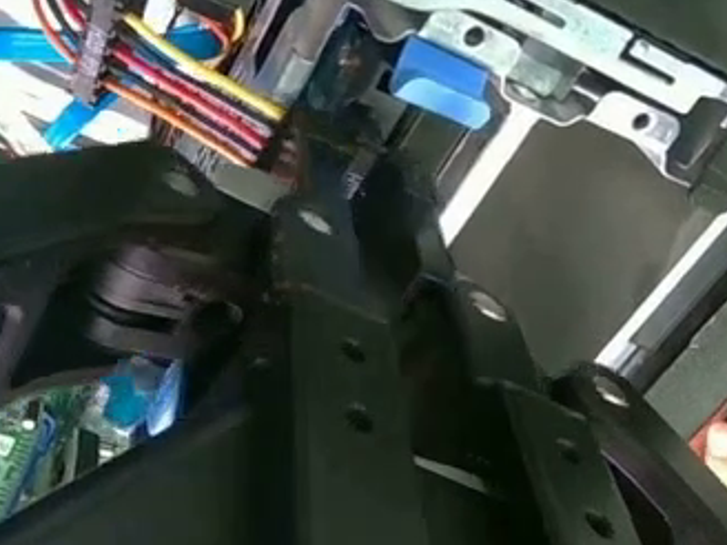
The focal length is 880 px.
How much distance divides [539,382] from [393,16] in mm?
66

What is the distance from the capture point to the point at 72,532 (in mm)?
66

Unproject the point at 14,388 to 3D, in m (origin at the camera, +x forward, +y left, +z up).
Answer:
(0.093, 0.038, -0.013)

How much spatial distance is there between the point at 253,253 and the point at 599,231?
0.400 feet

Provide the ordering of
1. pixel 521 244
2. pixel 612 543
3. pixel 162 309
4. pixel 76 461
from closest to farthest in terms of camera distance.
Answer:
pixel 612 543, pixel 162 309, pixel 521 244, pixel 76 461

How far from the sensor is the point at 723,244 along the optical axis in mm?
165

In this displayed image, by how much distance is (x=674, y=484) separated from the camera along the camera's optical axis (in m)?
0.11

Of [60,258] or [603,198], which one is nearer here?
[60,258]

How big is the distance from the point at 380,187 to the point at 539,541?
0.267 ft

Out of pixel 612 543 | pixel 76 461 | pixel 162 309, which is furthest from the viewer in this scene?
pixel 76 461

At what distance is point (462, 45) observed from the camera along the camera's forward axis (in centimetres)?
14.4

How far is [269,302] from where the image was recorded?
0.329 feet

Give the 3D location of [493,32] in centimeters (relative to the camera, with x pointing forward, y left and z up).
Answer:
(14.4, -2.1, 3.9)

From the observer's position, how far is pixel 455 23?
14.2 centimetres

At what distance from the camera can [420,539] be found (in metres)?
0.07

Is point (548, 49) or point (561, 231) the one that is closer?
point (548, 49)

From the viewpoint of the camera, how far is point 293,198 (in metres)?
0.12

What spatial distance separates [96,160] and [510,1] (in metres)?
0.07

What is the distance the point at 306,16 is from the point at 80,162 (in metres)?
0.07

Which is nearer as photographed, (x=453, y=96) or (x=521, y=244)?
(x=453, y=96)

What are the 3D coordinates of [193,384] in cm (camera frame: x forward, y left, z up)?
(11.0, 2.1, -1.4)

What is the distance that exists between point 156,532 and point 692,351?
0.421ft

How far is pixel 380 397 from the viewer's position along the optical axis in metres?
0.09
